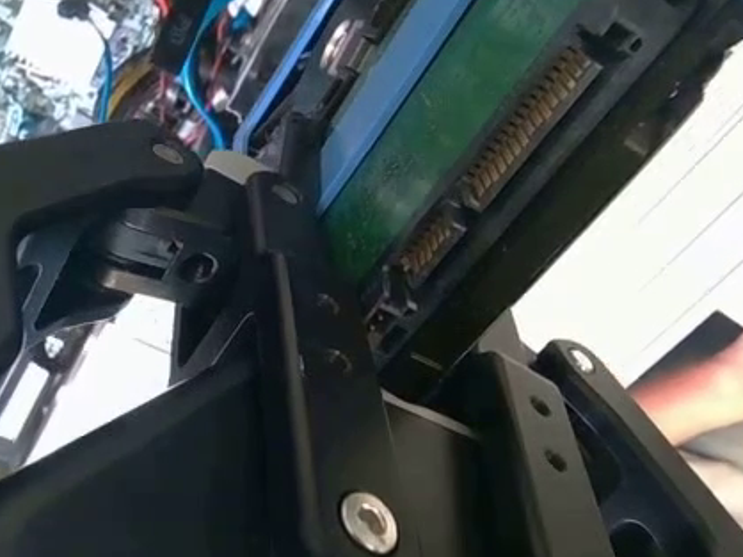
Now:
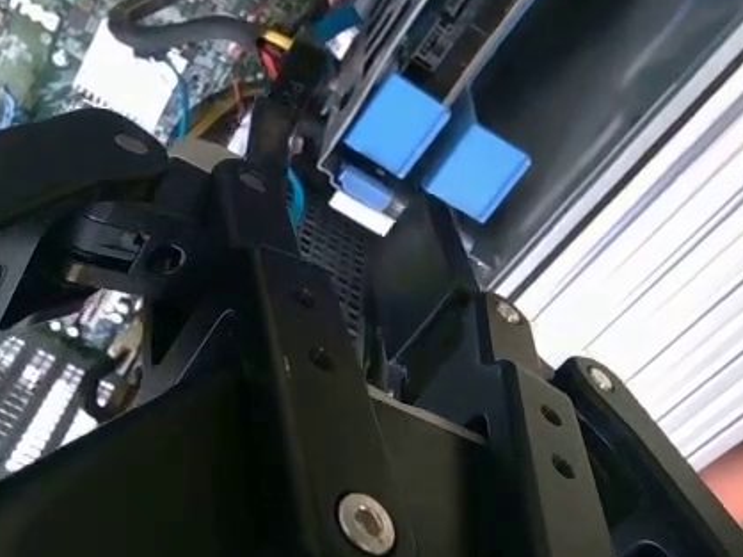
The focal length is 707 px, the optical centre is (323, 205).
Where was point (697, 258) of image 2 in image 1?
hidden
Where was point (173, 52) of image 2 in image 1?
[96, 12]
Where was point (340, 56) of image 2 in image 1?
[252, 11]
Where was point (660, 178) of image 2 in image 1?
hidden
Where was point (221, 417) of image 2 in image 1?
on the gripper
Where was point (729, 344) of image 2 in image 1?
[633, 277]
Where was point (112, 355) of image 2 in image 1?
hidden
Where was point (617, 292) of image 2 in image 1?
hidden
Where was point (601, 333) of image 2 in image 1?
hidden
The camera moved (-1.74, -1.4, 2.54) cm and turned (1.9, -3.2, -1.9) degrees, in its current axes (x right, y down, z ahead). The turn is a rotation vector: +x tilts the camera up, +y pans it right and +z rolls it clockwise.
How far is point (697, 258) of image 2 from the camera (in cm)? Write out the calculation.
Same point in image 1: hidden, so can't triangulate
Estimated depth ≈ 38.9 cm
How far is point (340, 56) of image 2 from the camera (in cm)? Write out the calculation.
Same point in image 1: (252, 11)
Lens distortion: small
Corrected for the turn = (252, 11) rotated by (-1.9, 3.2, 1.9) degrees = (298, 35)
Parallax in x = 298 - 340 = -42 px
Pixels from centre = 298 - 323 = -25 px
Depth = (focal length · move right - pixels from centre · move ahead) / parallax = (707 · (-1.74) - (-25) · 2.54) / (-42) = (-1230.18 - (-63.5)) / (-42) = -1166.68 / (-42) = 27.8 cm
